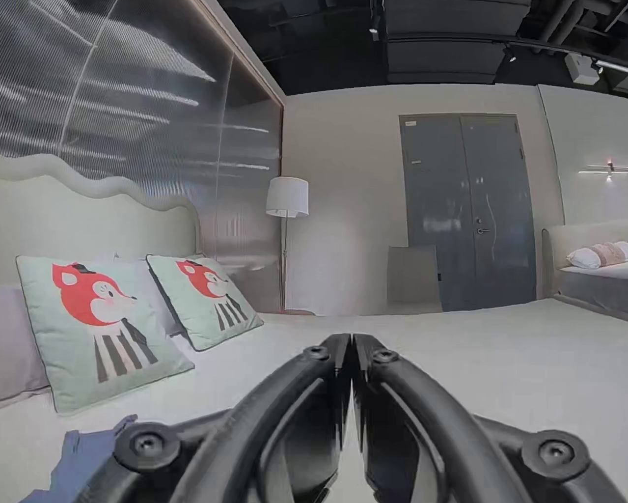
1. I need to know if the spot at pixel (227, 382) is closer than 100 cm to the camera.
Yes.
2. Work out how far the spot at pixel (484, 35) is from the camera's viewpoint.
170 cm.
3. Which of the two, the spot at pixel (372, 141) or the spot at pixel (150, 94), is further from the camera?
The spot at pixel (372, 141).
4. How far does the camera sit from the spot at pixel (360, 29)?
282 cm.
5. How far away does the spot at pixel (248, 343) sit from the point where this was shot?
98 cm.
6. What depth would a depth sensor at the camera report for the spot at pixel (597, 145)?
203 cm.
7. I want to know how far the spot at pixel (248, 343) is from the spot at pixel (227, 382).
33 cm.
